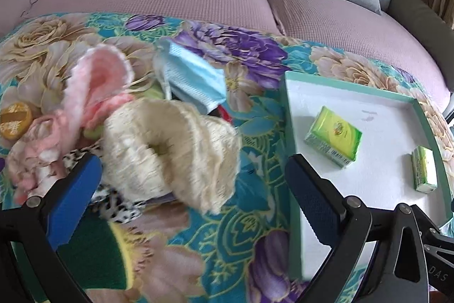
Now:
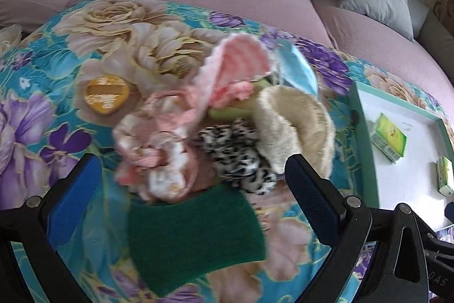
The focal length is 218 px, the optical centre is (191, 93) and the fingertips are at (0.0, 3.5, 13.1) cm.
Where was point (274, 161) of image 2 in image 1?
[121, 189]
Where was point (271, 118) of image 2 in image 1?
[114, 142]
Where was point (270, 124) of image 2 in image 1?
[112, 149]
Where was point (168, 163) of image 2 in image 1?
[38, 186]
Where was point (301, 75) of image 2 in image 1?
[196, 76]
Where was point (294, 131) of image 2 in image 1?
[150, 153]
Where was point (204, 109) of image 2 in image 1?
[77, 131]
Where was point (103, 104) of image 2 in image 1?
[10, 130]
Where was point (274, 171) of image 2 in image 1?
[127, 199]
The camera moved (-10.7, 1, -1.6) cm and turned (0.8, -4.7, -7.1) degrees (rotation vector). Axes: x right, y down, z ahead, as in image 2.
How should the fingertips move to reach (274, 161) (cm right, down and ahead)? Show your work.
Match in image 1: (121, 189)
Lens distortion: too large to triangulate
Estimated depth ≈ 15.2 cm
Right of the camera ≈ 6.3 cm
Down from the camera ≈ 5.2 cm
Offset = (right, down, depth) - fingertips = (6.3, 5.2, 15.2) - (0.0, 3.5, 13.1) = (6.3, 1.7, 2.1) cm
Between the fingers? no
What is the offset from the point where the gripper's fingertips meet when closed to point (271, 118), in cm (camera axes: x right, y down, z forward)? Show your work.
Match in image 1: (114, 142)
Lens distortion: small
Without the rotation = (114, 142) rotated by (-0.8, 4.7, 7.1) degrees = (128, 135)
Parallax in x = 128 - 271 = -143 px
Pixels from centre = 128 - 191 = -63 px
Depth = (focal length · move right - pixels from centre · move ahead) / parallax = (218 · (-10.7) - (-63) · (-1.6)) / (-143) = (-2332.6 - 100.8) / (-143) = -2433.4 / (-143) = 17.0 cm
Right of the camera ≈ 6.6 cm
Down from the camera ≈ 2.0 cm
Offset = (right, down, depth) - fingertips = (6.6, 2.0, 17.0) - (0.0, 3.5, 13.1) = (6.6, -1.5, 3.9) cm
Between the fingers? no
